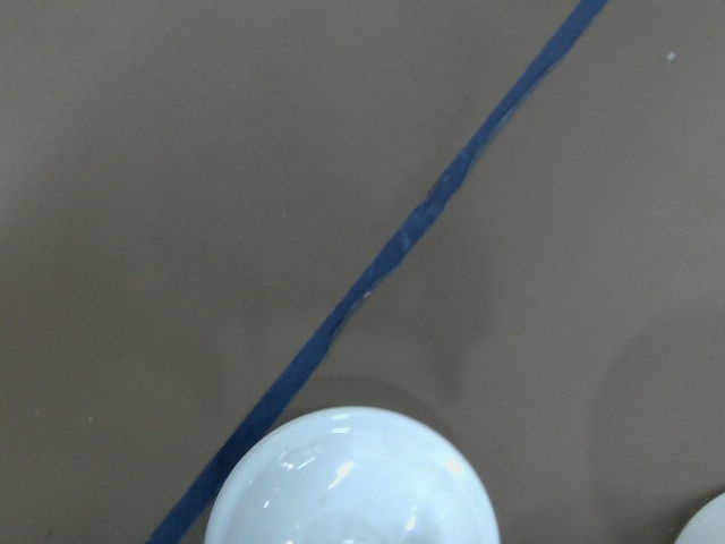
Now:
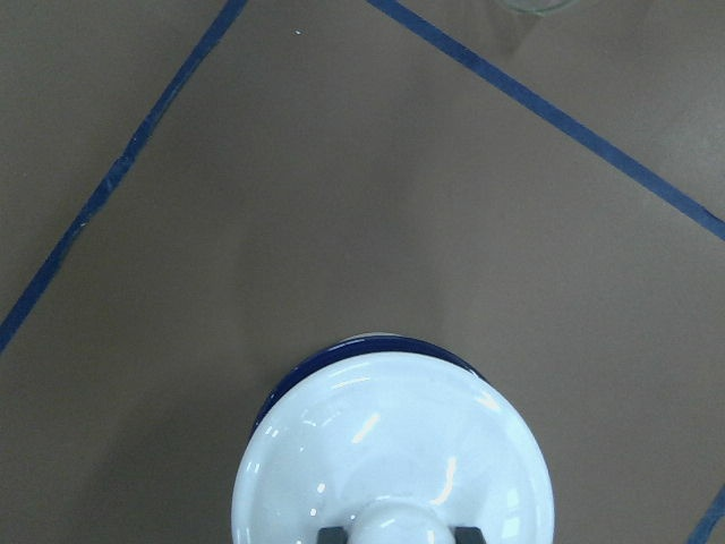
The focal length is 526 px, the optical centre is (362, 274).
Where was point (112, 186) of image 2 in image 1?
[410, 242]
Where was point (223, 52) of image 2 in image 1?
[571, 71]
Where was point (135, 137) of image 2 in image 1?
[446, 176]
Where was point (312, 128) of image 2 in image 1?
[688, 185]
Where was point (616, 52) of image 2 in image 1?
out of view
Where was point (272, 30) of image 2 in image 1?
[637, 48]
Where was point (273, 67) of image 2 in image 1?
[638, 98]
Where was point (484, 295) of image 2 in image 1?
out of view
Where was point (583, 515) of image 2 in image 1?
out of view
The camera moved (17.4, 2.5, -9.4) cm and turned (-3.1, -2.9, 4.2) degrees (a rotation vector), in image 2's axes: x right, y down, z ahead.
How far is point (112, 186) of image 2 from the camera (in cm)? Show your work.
In image 1: (410, 242)
Lens distortion: small
Corrected for the turn = (410, 242) rotated by (3.1, 2.9, -4.2) degrees = (434, 209)
Parallax in x = 434 - 112 = 322 px
Pixels from centre = 434 - 362 = 72 px
Depth = (focal length * move right - pixels from centre * move ahead) / parallax = (526 * 17.4 - 72 * (-9.4)) / 322 = (9152.4 - (-676.8)) / 322 = 9829.2 / 322 = 30.5 cm
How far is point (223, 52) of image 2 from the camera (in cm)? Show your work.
In image 1: (571, 71)
Lens distortion: small
Corrected for the turn = (571, 71) rotated by (3.1, 2.9, -4.2) degrees = (591, 16)
Parallax in x = 591 - 223 = 368 px
Pixels from centre = 591 - 362 = 229 px
Depth = (focal length * move right - pixels from centre * move ahead) / parallax = (526 * 17.4 - 229 * (-9.4)) / 368 = (9152.4 - (-2152.6)) / 368 = 11305 / 368 = 30.7 cm
